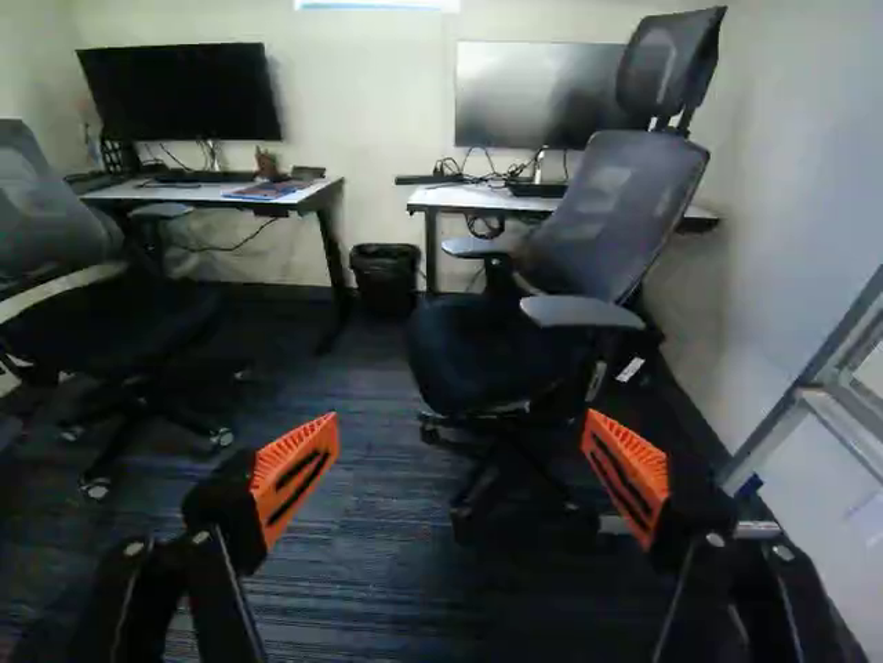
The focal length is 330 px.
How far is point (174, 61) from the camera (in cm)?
130.9
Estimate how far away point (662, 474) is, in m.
0.13
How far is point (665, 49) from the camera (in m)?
0.62
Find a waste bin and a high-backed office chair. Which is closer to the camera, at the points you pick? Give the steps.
Waste bin: pixel (387, 278), depth ≈ 180.5 cm
High-backed office chair: pixel (616, 207), depth ≈ 77.5 cm
Compare the depths: 77.5 < 180.5
Closer to the camera: high-backed office chair
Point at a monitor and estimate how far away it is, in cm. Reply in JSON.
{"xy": [545, 94], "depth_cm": 138.6}
